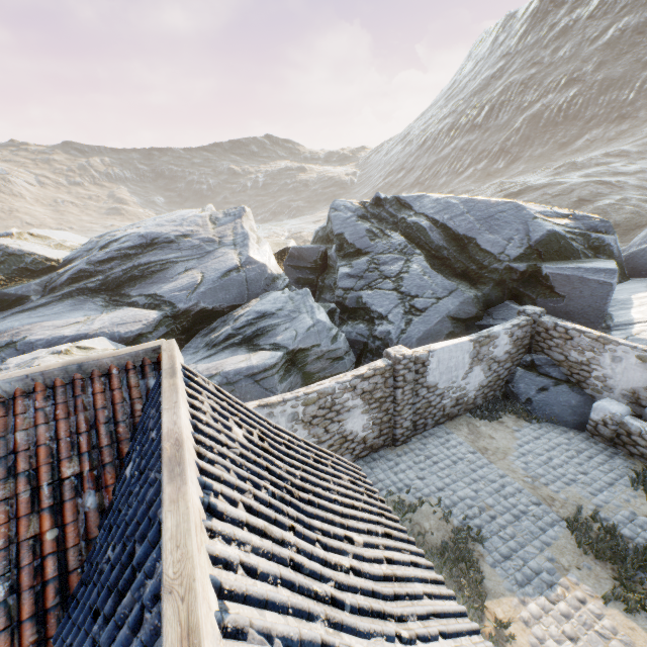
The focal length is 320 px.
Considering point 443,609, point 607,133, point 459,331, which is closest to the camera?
point 443,609

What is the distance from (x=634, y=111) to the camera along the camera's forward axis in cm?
5412

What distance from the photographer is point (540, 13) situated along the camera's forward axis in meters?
78.2

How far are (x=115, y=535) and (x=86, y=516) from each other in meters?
0.84

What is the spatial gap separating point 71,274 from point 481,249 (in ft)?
69.7

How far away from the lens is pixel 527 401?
11406mm

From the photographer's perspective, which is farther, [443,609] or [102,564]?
[443,609]

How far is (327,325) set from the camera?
1329 cm

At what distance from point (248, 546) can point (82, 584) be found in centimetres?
209

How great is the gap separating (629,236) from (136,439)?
113 feet

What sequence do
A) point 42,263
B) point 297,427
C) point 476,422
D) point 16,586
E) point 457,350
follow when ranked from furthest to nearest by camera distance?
1. point 42,263
2. point 476,422
3. point 457,350
4. point 297,427
5. point 16,586

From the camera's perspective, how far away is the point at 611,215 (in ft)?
88.5

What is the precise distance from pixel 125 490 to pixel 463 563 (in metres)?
7.35

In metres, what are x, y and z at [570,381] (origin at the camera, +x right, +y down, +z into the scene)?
(8.48, 1.99, 11.10)

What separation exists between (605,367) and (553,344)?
1.55 metres

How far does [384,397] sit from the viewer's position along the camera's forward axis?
31.6 ft

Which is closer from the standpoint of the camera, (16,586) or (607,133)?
(16,586)

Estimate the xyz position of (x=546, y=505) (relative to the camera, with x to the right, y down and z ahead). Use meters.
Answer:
(5.65, 4.62, 8.20)

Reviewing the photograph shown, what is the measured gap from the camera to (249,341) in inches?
533

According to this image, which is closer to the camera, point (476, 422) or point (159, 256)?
point (476, 422)

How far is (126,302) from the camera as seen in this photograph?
16.3 meters

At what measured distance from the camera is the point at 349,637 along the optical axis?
237cm

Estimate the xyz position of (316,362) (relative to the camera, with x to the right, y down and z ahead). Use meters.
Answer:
(-0.26, 1.56, 12.93)
